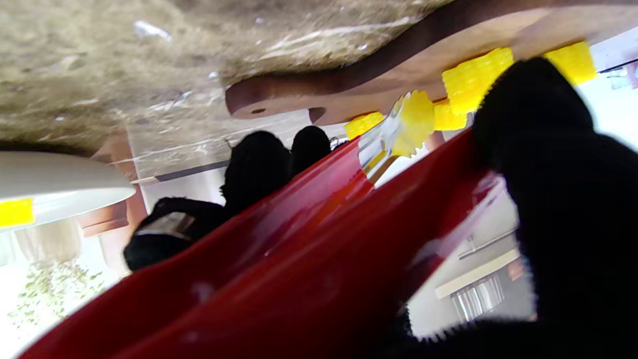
point (313, 70) or point (16, 68) in front ... Point (16, 68)
brown board (x, y) ... (350, 90)
depth at point (409, 204) ... 0.078 metres
nearer the camera, the yellow corn seen at (467, 77) or point (113, 48) ... Point (113, 48)
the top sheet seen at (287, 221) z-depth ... Not in the image
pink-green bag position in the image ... No pink-green bag in view
